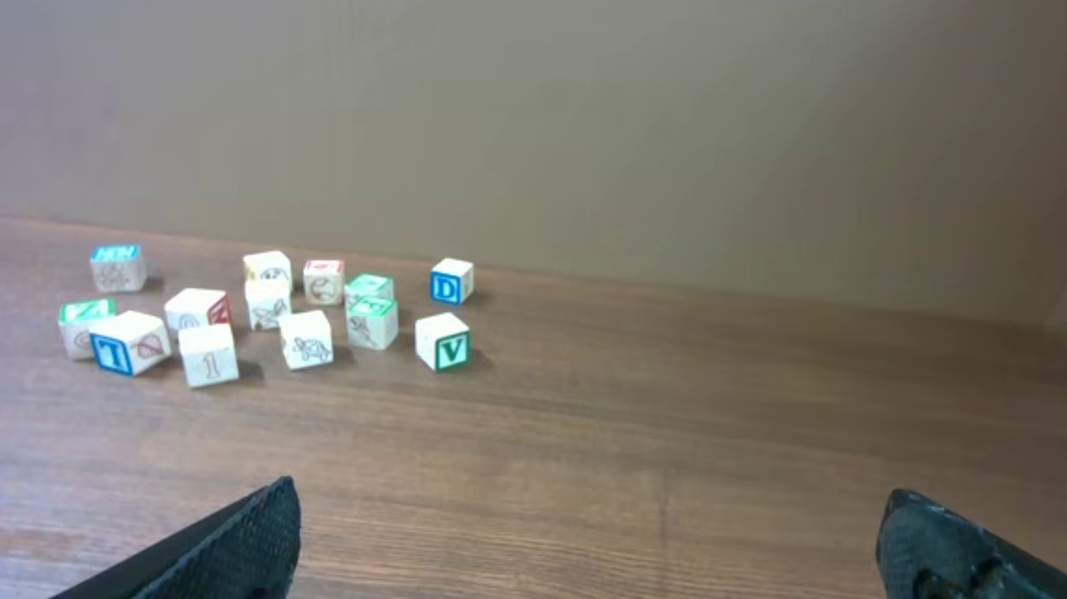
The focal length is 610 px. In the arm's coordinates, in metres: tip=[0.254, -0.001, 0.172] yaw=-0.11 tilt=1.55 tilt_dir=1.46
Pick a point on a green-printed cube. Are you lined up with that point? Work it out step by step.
Green-printed cube: at (375, 313)
Spot straight below the gripper: below the picture
Gap right in the picture ≈ -0.145 m
Gap up in the picture ≈ 0.331 m
Picture right, in the arm's axes = (cos(yaw), sin(yaw)) = (cos(-0.11), sin(-0.11)) = (0.994, -0.110)
Picture up, in the arm's axes = (-sin(yaw), cos(yaw)) = (0.110, 0.994)
Move = gap right * picture right + gap up * picture up = -0.145 * (0.994, -0.110) + 0.331 * (0.110, 0.994) = (-0.108, 0.345) m
Target = tip + move = (0.254, -0.001) + (-0.108, 0.345) = (0.146, 0.344) m
Length of the move = sqrt((-0.108)^2 + 0.345^2) = 0.362 m
Lined up (within 0.02 m)? 0.362 >= 0.02, so no
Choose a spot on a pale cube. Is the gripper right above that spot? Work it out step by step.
Pale cube: at (440, 332)
Spot straight below the gripper: below the picture
Gap right in the picture ≈ -0.093 m
Gap up in the picture ≈ 0.318 m
Picture right, in the arm's axes = (cos(yaw), sin(yaw)) = (cos(-0.11), sin(-0.11)) = (0.994, -0.110)
Picture up, in the arm's axes = (-sin(yaw), cos(yaw)) = (0.110, 0.994)
Move = gap right * picture right + gap up * picture up = -0.093 * (0.994, -0.110) + 0.318 * (0.110, 0.994) = (-0.057, 0.326) m
Target = tip + move = (0.254, -0.001) + (-0.057, 0.326) = (0.197, 0.325) m
Length of the move = sqrt((-0.057)^2 + 0.326^2) = 0.331 m
Lined up (within 0.02 m)? 0.331 >= 0.02, so no
